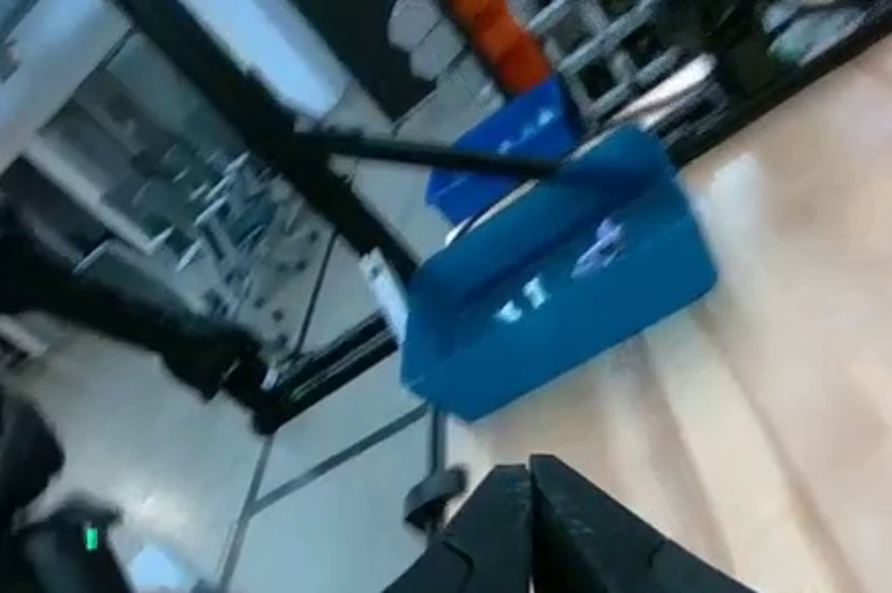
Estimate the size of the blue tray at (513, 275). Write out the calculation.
Real size ≈ 27.0 cm
Edges: (402, 357), (686, 198)
Size in the image = √((686 − 402)² + (357 − 198)²) = 325 px
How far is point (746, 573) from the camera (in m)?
0.325
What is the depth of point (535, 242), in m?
0.626
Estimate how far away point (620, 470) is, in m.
0.418
